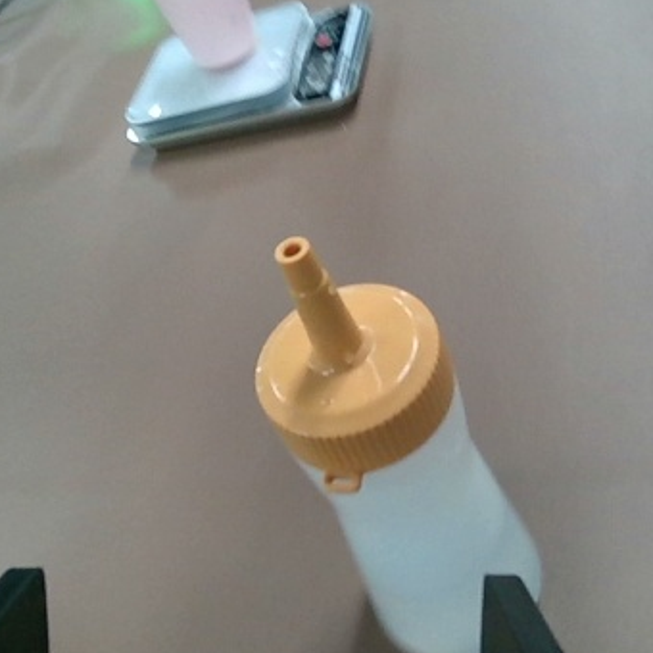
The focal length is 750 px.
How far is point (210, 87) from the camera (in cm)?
60.1
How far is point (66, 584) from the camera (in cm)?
37.5
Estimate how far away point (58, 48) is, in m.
0.880
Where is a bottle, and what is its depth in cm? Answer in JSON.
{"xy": [356, 377], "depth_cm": 19.1}
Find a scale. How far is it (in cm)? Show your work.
Location: (304, 70)
Endpoints: (130, 98), (368, 44)
Size in pixels = sqrt((368 - 130)^2 + (98 - 44)^2) = 244 px
Actual size: about 20.6 cm
Depth = focal length * actual size / size in pixels = 750 * 20.6 / 244 = 63.3 cm
